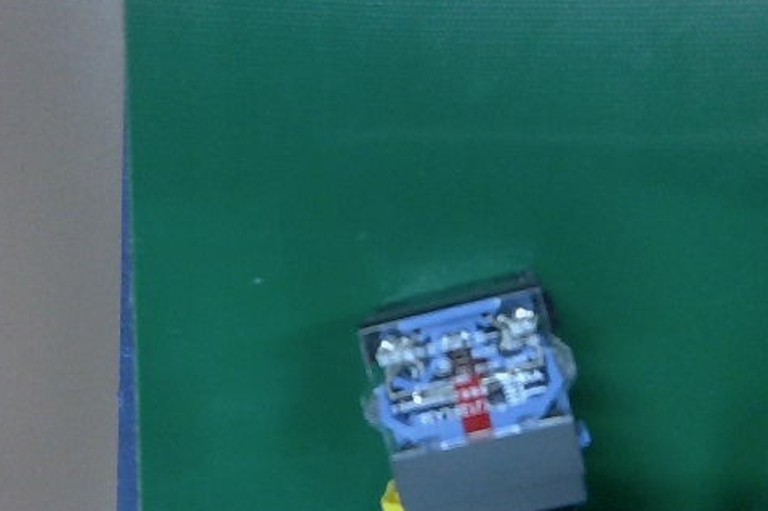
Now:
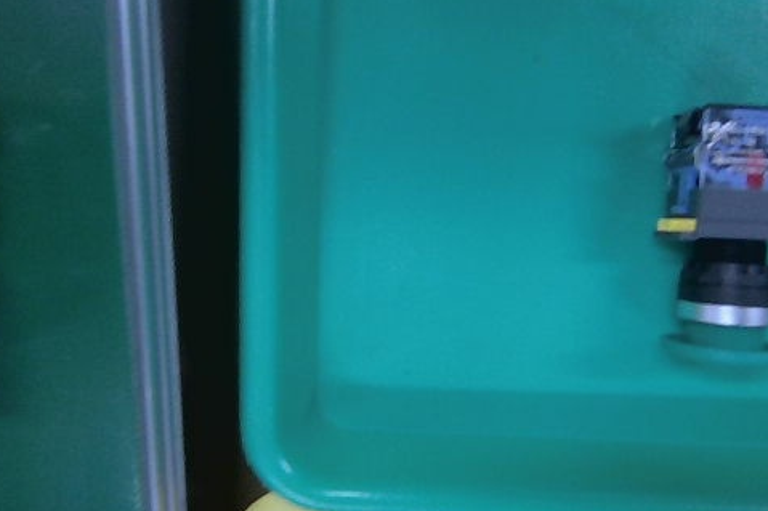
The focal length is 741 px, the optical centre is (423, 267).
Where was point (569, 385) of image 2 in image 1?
out of view
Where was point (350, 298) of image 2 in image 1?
out of view
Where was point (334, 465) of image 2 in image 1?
out of view
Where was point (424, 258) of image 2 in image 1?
out of view
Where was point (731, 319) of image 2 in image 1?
out of view
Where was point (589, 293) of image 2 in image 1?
out of view
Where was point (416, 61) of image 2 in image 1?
out of view
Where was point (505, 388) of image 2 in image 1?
out of view
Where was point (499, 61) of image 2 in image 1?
out of view
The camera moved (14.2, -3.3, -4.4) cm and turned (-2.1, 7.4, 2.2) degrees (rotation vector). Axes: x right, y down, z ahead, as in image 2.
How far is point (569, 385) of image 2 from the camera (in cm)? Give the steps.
In image 1: out of view, so can't triangulate
Depth by eye ≈ 25.6 cm
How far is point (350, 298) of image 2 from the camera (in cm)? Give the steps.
In image 1: out of view, so can't triangulate
Depth by eye ≈ 25.2 cm
